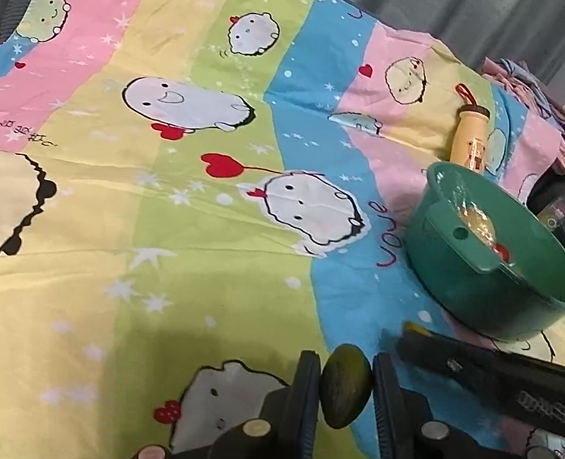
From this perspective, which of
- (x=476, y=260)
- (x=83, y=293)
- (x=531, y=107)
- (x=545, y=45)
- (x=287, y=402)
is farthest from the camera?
(x=545, y=45)

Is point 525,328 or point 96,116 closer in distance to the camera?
point 525,328

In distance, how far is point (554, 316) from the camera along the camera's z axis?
21.0cm

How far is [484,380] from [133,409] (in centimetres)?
15.6

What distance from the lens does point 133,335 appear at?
0.161 m

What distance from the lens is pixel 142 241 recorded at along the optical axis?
0.688 feet

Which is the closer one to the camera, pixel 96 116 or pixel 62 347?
pixel 62 347

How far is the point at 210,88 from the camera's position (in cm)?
46.8

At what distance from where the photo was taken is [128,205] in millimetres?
228

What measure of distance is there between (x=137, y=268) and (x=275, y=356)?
0.311 feet

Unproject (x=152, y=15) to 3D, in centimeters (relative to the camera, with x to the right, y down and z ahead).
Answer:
(-20.4, -31.4, 41.3)

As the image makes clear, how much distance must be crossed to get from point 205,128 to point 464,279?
290 millimetres

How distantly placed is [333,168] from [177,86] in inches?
9.11

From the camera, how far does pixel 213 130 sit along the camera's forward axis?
35.7cm

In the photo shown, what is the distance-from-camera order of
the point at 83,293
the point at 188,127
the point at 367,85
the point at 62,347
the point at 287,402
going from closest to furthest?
1. the point at 287,402
2. the point at 62,347
3. the point at 83,293
4. the point at 188,127
5. the point at 367,85

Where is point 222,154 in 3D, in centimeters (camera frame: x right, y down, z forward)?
(-5.9, -7.2, 32.4)

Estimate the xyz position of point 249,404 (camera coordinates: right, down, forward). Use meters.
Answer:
(-0.019, 0.083, 0.153)

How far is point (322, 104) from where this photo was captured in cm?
55.0

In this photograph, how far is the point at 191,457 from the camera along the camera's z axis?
0.071m

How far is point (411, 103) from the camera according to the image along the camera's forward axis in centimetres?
56.8

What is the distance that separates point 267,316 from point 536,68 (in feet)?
5.302

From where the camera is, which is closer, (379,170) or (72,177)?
(72,177)

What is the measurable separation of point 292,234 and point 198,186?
85mm
